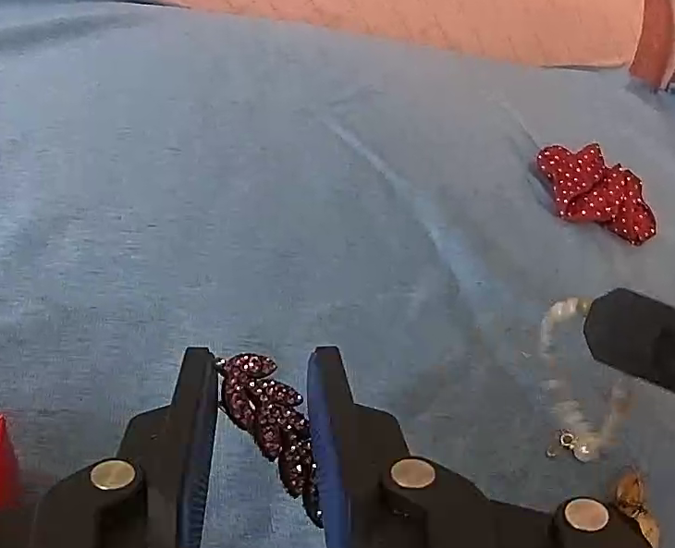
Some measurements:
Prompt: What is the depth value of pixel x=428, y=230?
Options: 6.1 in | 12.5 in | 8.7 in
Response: 12.5 in

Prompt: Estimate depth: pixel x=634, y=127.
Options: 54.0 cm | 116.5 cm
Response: 54.0 cm

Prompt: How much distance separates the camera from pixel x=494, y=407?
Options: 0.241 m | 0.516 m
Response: 0.241 m

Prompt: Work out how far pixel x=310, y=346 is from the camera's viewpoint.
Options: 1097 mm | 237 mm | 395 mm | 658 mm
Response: 237 mm

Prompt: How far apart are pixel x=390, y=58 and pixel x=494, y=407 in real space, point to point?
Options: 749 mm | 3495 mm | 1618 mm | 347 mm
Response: 347 mm

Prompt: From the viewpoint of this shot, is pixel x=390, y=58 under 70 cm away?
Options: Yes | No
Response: Yes

